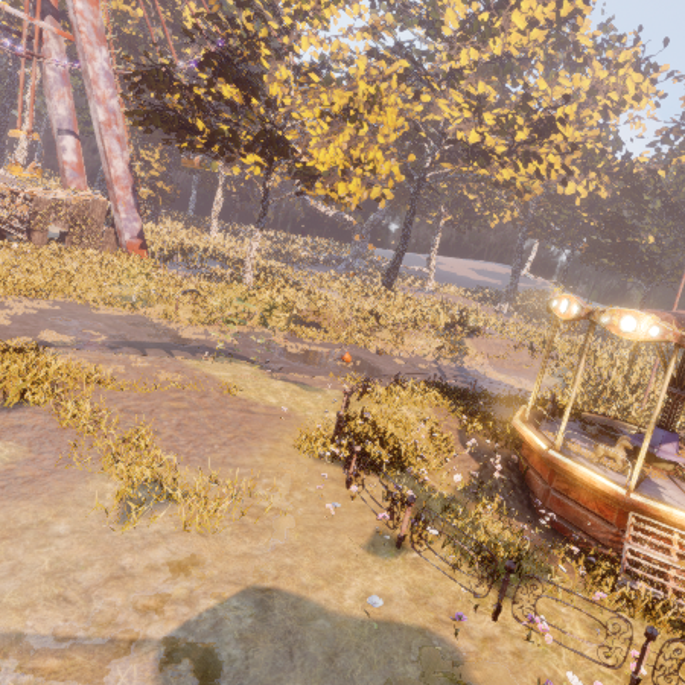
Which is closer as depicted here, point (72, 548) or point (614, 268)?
point (72, 548)

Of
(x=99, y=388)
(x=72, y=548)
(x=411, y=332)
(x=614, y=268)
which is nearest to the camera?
(x=72, y=548)

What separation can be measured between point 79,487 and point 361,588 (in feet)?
16.2

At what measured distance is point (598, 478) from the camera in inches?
409

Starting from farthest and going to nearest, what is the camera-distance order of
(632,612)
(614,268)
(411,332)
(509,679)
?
(614,268) > (411,332) > (632,612) > (509,679)

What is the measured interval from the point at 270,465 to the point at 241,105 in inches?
781

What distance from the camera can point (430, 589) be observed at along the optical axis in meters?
7.98

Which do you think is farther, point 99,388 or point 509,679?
point 99,388

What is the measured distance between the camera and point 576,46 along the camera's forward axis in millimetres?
48605

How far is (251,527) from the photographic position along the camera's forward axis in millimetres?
8714

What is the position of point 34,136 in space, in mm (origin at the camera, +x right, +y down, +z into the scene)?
(-18173, -12483, 30958)

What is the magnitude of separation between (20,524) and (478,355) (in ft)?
89.0

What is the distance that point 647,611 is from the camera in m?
8.44

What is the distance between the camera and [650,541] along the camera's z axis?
31.4ft

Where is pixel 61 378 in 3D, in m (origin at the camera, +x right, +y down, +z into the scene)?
(-6.71, 0.81, 12.87)

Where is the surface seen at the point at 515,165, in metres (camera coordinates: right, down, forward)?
(13.73, -14.02, 36.22)

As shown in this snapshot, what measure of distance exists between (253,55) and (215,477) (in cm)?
2293

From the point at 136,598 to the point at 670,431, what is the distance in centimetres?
1284

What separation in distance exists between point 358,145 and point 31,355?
2076cm

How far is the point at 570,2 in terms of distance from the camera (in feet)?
113

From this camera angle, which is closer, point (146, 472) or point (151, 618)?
point (151, 618)

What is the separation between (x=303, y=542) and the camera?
860 cm

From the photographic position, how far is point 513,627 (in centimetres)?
747
